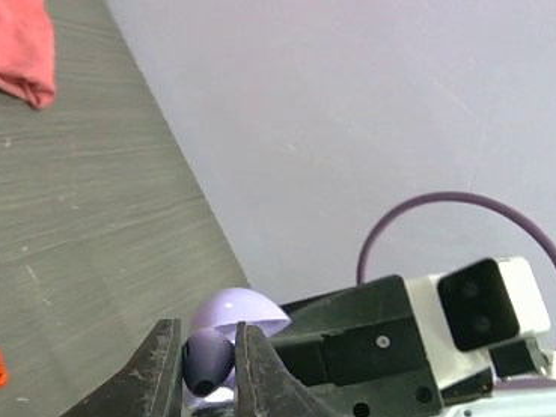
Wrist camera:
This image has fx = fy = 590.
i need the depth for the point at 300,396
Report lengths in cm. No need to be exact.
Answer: 9
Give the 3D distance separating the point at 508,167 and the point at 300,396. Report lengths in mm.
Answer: 724
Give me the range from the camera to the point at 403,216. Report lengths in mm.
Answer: 800
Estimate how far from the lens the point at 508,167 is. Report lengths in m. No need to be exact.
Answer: 0.76
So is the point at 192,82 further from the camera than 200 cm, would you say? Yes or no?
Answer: No
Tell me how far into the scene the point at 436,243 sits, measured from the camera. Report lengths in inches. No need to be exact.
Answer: 31
